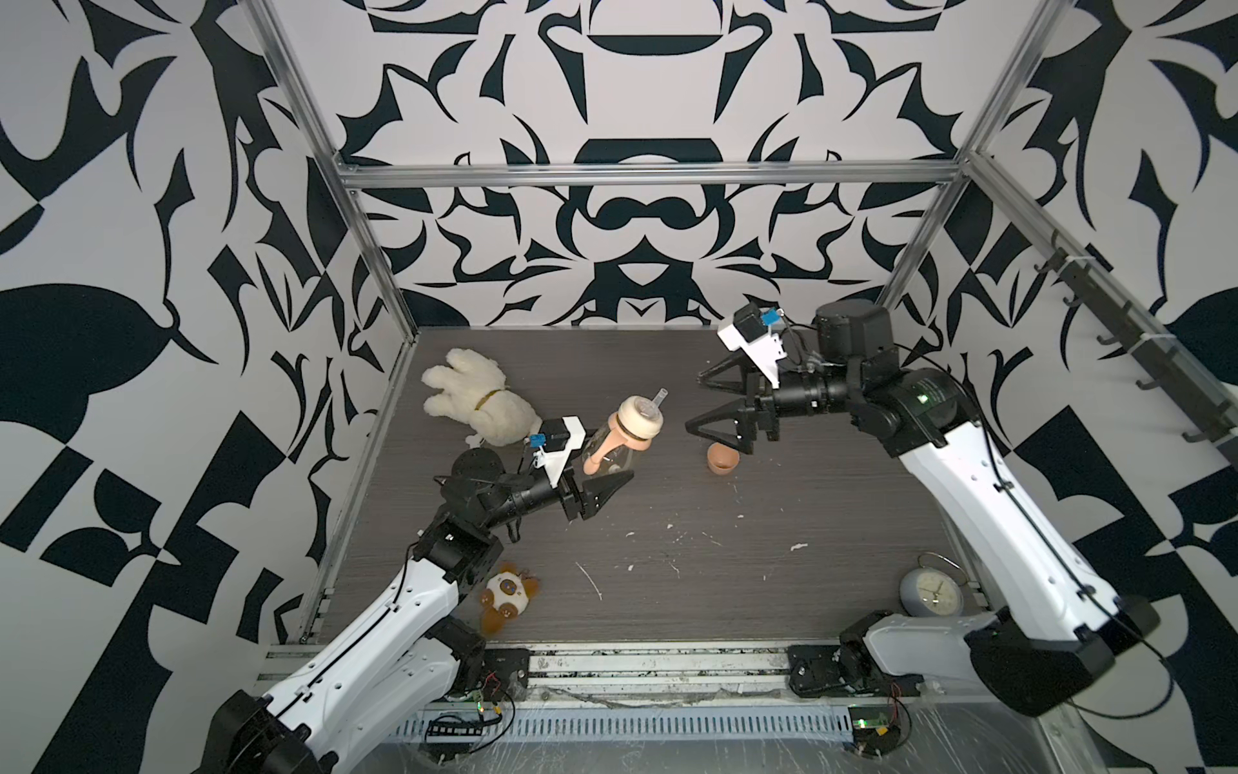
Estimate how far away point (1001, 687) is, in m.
0.45
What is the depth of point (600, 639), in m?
0.79
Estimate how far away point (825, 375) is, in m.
0.54
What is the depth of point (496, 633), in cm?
79.4
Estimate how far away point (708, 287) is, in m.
1.19
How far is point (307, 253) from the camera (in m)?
0.89
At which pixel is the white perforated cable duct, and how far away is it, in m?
(681, 724), 0.719 m
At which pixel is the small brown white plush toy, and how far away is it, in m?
(507, 595), 0.805 m
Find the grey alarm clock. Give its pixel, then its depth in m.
(921, 587), 0.806 m
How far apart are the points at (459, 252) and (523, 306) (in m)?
0.20
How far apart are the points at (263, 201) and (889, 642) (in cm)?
110.2
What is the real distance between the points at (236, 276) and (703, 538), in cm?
87.1
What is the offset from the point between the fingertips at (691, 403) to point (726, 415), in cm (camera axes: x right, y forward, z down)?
2.7, -7.5, 0.9
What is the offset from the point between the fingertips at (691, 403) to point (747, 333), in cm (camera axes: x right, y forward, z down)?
4.9, -7.9, -8.0
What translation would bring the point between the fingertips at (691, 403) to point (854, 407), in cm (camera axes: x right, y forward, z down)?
14.9, -11.2, -0.1
